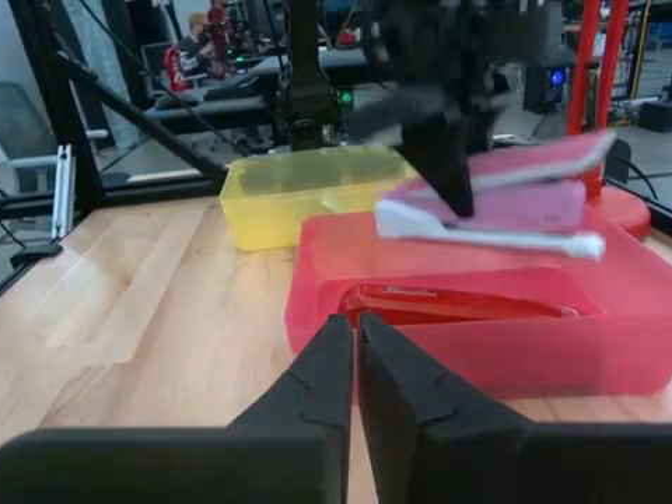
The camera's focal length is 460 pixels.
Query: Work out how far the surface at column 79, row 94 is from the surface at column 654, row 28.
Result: around 499.1 cm
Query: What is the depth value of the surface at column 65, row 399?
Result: around 33.0 cm
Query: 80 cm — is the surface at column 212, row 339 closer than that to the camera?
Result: yes
